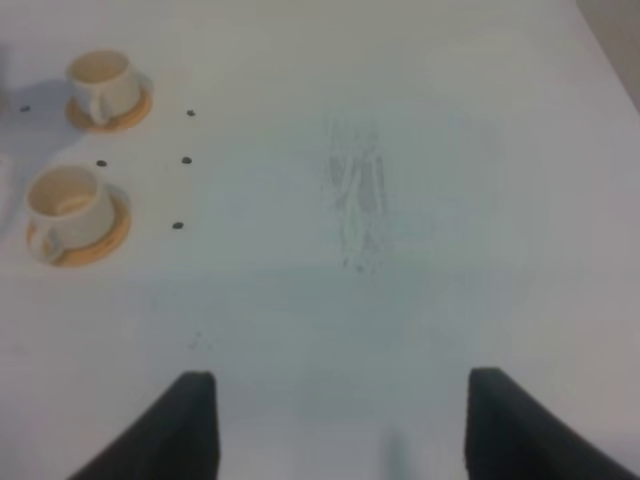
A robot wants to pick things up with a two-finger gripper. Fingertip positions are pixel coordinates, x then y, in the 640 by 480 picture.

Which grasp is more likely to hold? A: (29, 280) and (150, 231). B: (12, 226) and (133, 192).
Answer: B

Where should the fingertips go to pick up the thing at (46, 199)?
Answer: [[23, 241], [127, 201]]

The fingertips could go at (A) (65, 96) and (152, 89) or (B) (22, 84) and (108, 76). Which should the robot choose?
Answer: A

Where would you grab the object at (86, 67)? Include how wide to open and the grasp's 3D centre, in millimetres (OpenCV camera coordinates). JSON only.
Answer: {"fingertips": [[63, 105], [152, 84]], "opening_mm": 78, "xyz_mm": [-185, -132, 537]}

